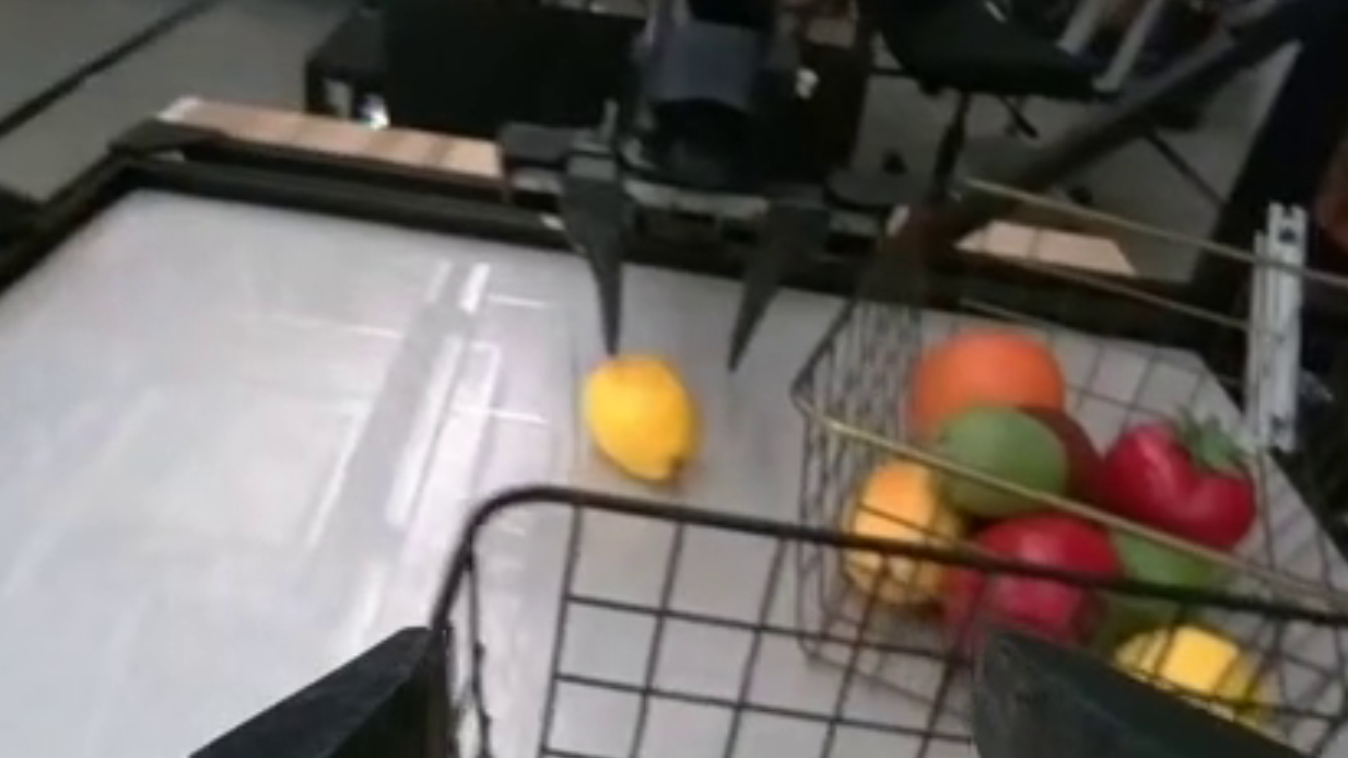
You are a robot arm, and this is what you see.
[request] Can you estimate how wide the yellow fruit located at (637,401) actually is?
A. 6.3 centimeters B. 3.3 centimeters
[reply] A. 6.3 centimeters
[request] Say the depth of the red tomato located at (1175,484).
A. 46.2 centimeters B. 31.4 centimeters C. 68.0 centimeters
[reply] A. 46.2 centimeters
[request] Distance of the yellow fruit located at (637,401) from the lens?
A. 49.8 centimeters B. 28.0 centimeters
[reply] A. 49.8 centimeters
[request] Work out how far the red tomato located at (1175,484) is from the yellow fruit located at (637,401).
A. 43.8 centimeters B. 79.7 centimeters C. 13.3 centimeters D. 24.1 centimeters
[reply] D. 24.1 centimeters
